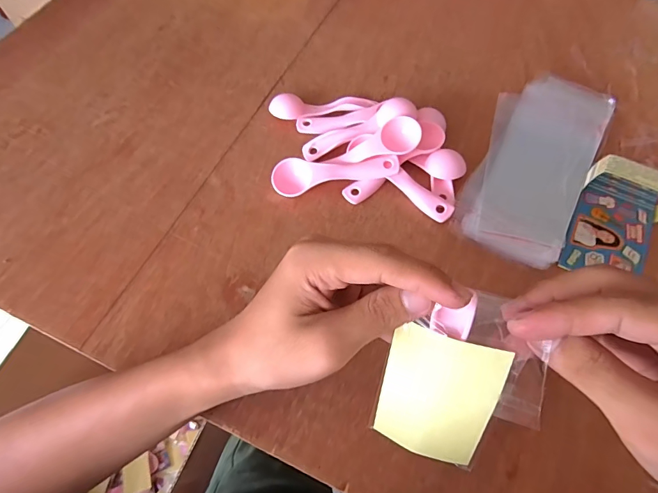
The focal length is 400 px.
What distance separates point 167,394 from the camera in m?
0.222

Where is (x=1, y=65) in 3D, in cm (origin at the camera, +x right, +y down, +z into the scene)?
(-38.8, -21.4, 47.1)

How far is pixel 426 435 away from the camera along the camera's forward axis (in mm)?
236

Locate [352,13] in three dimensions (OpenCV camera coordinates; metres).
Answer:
(0.031, -0.300, 0.511)

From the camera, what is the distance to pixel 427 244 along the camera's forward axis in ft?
1.156

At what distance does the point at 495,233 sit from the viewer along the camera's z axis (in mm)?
343

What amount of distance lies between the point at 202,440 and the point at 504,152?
642 mm

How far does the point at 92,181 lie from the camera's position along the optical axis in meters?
0.393

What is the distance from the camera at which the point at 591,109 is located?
1.327 feet

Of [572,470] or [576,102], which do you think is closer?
[572,470]

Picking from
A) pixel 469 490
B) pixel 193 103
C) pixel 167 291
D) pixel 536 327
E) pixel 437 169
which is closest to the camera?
pixel 536 327

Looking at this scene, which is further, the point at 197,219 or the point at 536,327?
the point at 197,219

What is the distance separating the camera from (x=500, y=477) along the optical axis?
10.60 inches

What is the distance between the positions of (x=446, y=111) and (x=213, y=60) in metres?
0.274

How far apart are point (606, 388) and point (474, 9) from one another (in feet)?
1.703

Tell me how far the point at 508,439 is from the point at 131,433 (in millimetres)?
249

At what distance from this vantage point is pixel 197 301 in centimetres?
32.5

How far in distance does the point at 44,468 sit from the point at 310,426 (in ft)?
0.541

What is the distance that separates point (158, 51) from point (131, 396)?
41.9 cm

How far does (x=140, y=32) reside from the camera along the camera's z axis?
0.501 meters

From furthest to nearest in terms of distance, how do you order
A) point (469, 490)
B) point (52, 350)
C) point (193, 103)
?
point (52, 350)
point (193, 103)
point (469, 490)

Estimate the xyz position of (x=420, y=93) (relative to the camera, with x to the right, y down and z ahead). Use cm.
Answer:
(10.2, -17.0, 44.1)

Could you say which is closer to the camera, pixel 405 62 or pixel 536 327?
pixel 536 327
